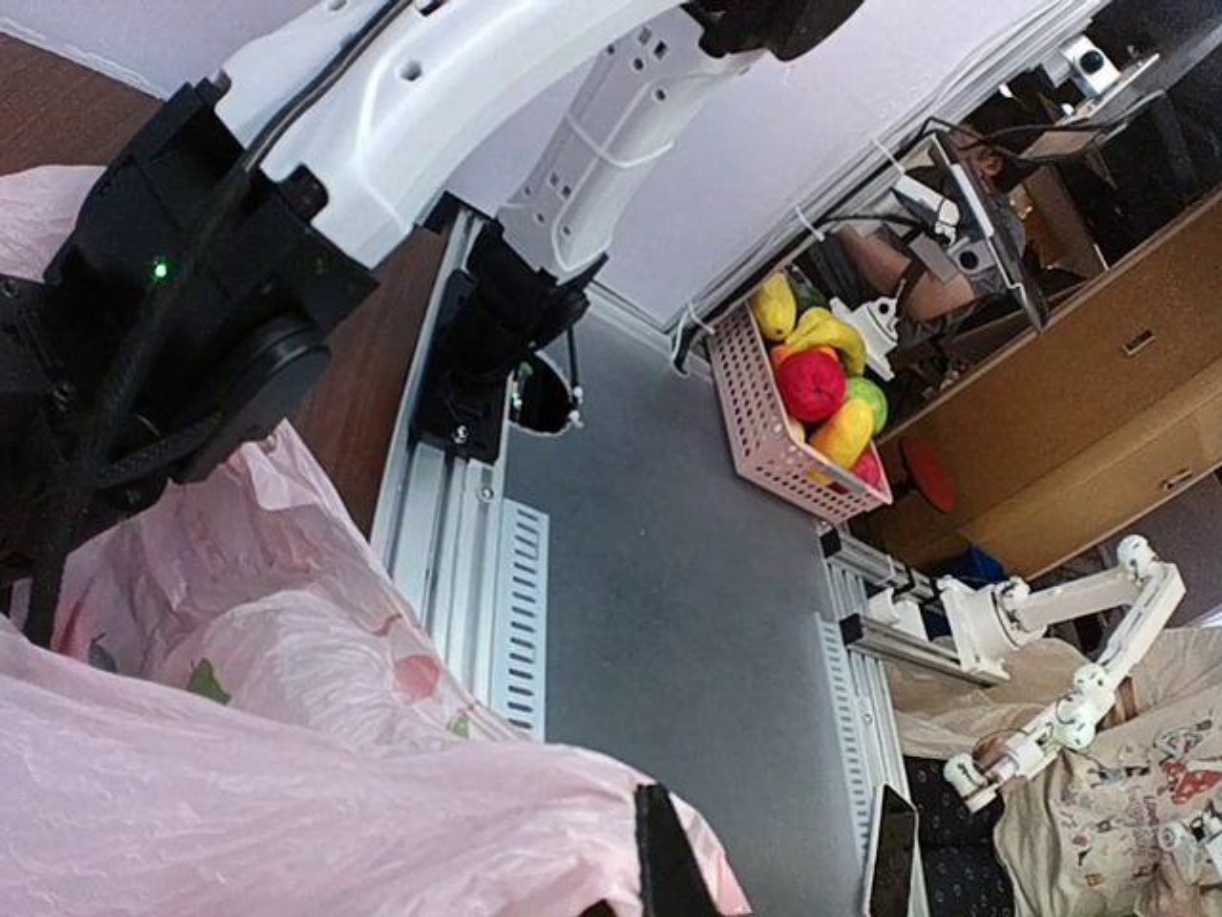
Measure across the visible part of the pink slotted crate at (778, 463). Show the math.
True size ≈ 25.7 cm
Edges: (711, 352), (846, 520)
Size in pixels = √((846 − 711)² + (520 − 352)²) = 216 px
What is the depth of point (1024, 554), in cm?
220.0
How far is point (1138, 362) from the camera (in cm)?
175.2
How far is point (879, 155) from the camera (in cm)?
55.6
